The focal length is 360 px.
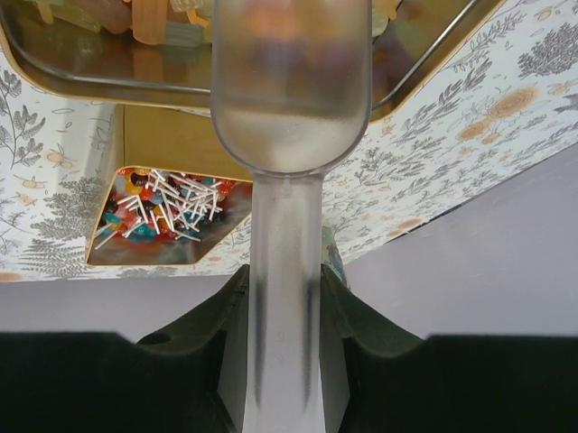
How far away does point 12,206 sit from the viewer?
1.029ft

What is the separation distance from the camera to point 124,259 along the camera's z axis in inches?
15.01

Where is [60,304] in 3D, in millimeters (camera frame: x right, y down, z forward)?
(-348, 128, 535)

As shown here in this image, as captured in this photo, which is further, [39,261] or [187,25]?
[39,261]

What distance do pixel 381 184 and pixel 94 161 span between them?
305mm

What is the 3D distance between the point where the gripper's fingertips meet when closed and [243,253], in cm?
42.2

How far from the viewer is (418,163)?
0.397 meters

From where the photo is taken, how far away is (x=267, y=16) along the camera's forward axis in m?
0.103

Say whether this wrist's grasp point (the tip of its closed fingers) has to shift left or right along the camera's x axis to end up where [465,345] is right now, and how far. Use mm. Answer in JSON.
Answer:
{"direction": "right", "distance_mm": 18}

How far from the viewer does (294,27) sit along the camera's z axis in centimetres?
10.2

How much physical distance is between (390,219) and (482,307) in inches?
8.12

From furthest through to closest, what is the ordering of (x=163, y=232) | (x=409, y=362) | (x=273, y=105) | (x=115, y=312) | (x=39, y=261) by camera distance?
1. (x=115, y=312)
2. (x=39, y=261)
3. (x=163, y=232)
4. (x=273, y=105)
5. (x=409, y=362)

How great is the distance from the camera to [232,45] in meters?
0.106

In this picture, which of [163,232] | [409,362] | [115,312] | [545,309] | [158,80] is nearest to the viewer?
[409,362]

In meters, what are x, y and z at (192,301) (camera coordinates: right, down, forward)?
(-0.176, 0.148, 0.644)

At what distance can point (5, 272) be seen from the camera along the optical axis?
1.470ft

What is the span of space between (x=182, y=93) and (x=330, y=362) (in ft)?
0.470

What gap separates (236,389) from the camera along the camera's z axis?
0.081 metres

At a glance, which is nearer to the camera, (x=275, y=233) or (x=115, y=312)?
(x=275, y=233)

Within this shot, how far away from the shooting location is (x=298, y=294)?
11.6 cm

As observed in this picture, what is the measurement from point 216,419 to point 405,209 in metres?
0.494

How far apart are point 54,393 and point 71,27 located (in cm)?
18.1

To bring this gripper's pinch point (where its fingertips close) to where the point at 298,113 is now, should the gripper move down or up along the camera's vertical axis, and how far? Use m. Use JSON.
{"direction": "up", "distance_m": 0.051}

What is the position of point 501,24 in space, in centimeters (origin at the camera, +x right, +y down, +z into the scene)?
(14.1, -13.0, 23.3)

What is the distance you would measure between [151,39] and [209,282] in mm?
550

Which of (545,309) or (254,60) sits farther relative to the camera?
(545,309)

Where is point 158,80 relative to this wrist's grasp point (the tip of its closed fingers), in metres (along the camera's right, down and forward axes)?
(-0.061, -0.086, 0.019)
